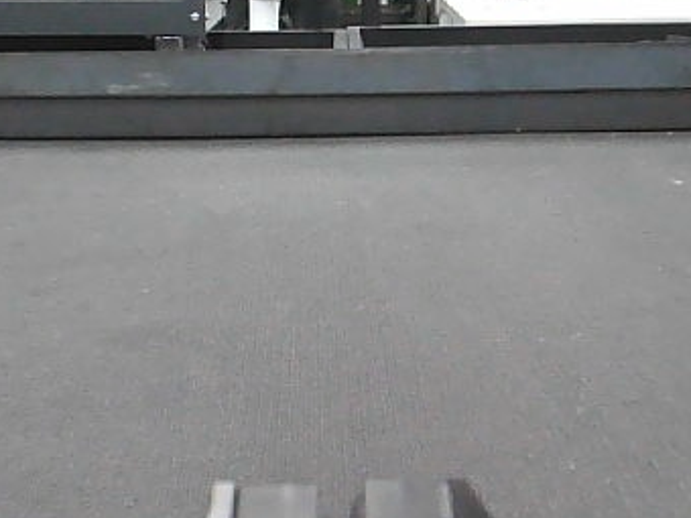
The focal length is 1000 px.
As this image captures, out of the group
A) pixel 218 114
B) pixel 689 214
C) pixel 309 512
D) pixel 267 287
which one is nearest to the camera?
pixel 309 512

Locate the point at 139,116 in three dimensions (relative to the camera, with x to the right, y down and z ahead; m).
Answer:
(-0.198, -0.137, 0.964)

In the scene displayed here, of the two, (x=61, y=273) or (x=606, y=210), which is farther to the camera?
(x=606, y=210)

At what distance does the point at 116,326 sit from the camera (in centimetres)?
55.8

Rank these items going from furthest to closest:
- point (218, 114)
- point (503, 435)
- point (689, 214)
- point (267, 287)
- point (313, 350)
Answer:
1. point (218, 114)
2. point (689, 214)
3. point (267, 287)
4. point (313, 350)
5. point (503, 435)

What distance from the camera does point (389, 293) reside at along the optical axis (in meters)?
0.602

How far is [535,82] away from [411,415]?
0.604m

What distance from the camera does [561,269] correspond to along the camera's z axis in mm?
635

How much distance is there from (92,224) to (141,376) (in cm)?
26.0

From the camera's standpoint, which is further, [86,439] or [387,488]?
[86,439]

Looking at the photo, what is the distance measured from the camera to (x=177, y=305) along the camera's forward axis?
587 mm

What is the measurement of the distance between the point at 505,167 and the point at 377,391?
434 millimetres

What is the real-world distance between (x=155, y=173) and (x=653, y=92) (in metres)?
0.489

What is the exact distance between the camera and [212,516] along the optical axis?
104 millimetres

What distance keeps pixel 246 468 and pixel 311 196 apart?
408mm

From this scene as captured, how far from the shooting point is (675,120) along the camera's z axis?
1000 mm

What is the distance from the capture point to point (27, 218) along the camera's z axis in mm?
748

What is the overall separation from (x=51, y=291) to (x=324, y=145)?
16.41 inches

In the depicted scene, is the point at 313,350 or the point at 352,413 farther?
the point at 313,350

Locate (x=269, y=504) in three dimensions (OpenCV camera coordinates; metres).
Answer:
(-0.008, 0.026, 0.104)

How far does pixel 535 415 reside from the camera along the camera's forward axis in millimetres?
457

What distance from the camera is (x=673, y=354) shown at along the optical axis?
0.516m

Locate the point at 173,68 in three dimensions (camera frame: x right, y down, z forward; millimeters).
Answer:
(-167, -186, 977)
